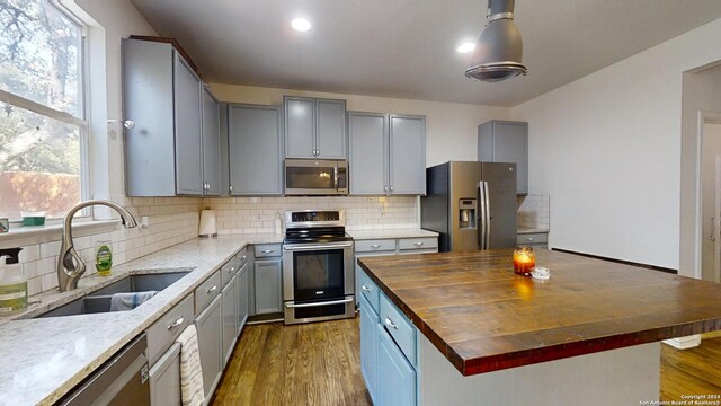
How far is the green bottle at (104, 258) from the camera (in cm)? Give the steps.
Endpoints: (103, 241), (103, 276)
Real span ≈ 19.2 cm
Span in pixels = 276 - 241 = 35 px
Focal length ≈ 280 px
Distance = focal length · real span / span in pixels = 280 · 19.2 / 35 = 153.6 cm
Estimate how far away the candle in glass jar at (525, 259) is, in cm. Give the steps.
Endpoints: (524, 245), (524, 276)
Real span ≈ 15.6 cm
Span in pixels = 276 - 245 = 31 px
Distance = focal length · real span / span in pixels = 280 · 15.6 / 31 = 140.9 cm
